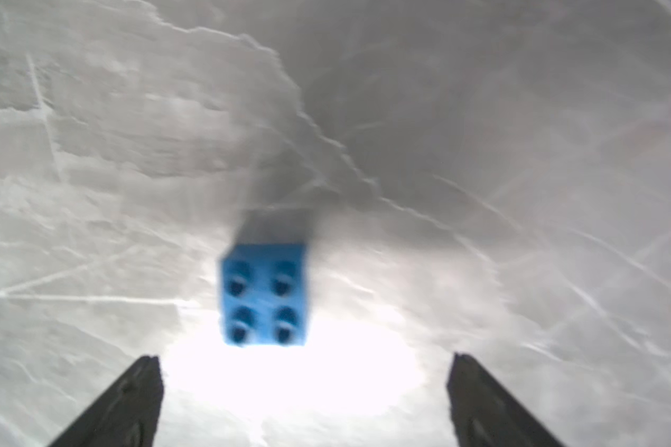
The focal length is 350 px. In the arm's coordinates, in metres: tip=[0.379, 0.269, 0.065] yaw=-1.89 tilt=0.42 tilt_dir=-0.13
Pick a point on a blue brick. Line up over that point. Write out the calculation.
Blue brick: at (263, 285)
Spot straight below the gripper: (305, 318)
Gap right in the picture ≈ -0.015 m
Gap up in the picture ≈ 0.011 m
Picture right, in the arm's axes = (cos(yaw), sin(yaw)) = (cos(-1.89), sin(-1.89)) = (-0.314, -0.949)
Picture up, in the arm's axes = (-sin(yaw), cos(yaw)) = (0.949, -0.314)
Move = gap right * picture right + gap up * picture up = -0.015 * (-0.314, -0.949) + 0.011 * (0.949, -0.314) = (0.015, 0.011) m
New position = tip + move = (0.379, 0.269) + (0.015, 0.011) = (0.394, 0.280) m
Length of the move = sqrt(0.015^2 + 0.011^2) = 0.019 m
Already lined up (within 0.02 m)? 0.019 < 0.02, so yes
